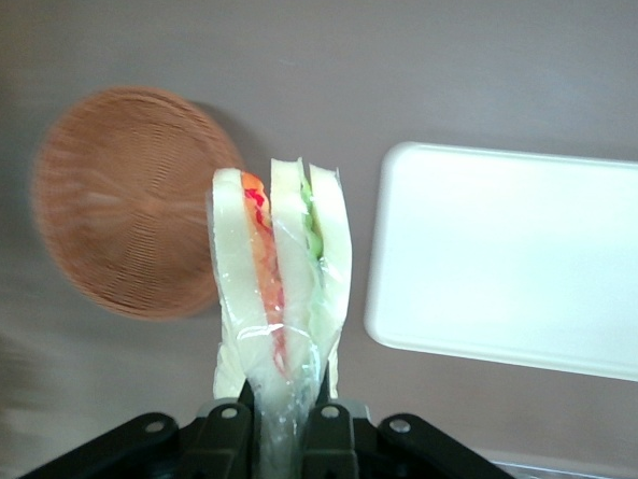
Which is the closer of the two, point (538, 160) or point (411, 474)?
point (411, 474)
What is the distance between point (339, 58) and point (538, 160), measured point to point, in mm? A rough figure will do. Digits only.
268
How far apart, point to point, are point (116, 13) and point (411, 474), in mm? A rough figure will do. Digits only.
626
